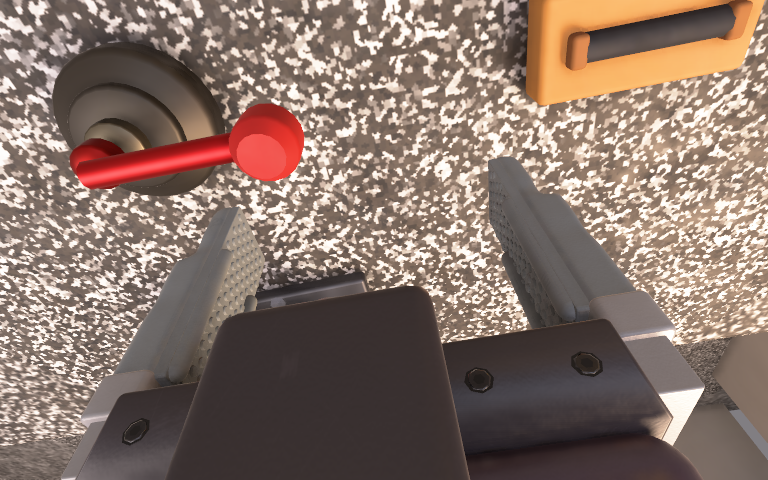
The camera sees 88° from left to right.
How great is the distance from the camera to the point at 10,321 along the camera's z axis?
393 millimetres

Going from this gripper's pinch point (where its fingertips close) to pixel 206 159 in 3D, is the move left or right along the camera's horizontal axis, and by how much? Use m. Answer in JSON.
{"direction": "left", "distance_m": 0.087}

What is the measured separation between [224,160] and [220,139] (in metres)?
0.011

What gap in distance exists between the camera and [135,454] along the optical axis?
0.220 feet

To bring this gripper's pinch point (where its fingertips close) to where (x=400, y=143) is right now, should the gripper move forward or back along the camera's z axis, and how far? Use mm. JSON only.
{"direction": "forward", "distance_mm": 144}

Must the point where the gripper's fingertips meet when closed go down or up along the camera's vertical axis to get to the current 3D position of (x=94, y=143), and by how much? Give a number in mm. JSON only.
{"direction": "up", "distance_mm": 42}

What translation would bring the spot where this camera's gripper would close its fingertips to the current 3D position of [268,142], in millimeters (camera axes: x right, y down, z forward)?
(-49, -36, 33)

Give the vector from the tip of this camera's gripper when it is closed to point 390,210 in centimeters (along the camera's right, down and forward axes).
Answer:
(1.2, -1.4, 18.0)

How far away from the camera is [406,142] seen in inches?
11.87

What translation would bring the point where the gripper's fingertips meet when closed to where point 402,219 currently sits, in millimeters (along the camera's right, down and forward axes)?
(22, -7, 186)

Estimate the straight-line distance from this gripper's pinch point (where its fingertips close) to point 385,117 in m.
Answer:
0.153

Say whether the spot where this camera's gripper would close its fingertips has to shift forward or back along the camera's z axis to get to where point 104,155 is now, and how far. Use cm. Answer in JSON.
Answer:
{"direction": "forward", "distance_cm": 6.1}

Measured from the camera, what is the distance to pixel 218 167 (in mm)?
306

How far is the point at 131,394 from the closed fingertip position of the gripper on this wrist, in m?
0.100

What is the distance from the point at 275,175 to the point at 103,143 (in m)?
0.106

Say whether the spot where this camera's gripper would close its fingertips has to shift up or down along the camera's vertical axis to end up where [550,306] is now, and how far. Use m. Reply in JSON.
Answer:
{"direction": "down", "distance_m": 0.028}

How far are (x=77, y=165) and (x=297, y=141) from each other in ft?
0.417

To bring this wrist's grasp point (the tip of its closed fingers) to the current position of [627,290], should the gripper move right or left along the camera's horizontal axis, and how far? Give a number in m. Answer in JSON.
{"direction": "right", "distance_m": 0.060}

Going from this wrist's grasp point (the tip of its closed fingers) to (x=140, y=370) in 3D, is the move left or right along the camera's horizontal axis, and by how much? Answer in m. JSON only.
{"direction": "left", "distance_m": 0.051}

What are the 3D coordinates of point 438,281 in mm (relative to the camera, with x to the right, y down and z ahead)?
(54, 41, 391)
